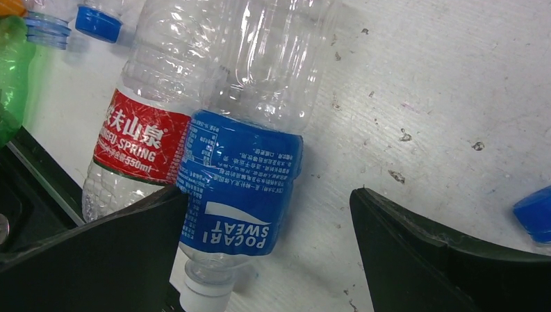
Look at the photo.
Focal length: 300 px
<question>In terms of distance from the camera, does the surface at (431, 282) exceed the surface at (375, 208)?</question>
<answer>no</answer>
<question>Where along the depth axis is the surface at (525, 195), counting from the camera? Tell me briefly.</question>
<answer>Approximately 15.3 cm.</answer>
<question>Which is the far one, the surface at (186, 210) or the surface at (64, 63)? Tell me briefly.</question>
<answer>The surface at (64, 63) is the more distant one.</answer>
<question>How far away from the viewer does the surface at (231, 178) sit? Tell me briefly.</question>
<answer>Looks like 14.2 cm.</answer>
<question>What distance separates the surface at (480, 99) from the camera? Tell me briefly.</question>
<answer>Depth: 16.4 cm.</answer>
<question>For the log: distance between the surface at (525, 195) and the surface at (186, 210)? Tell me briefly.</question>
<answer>It's about 17.1 cm.</answer>
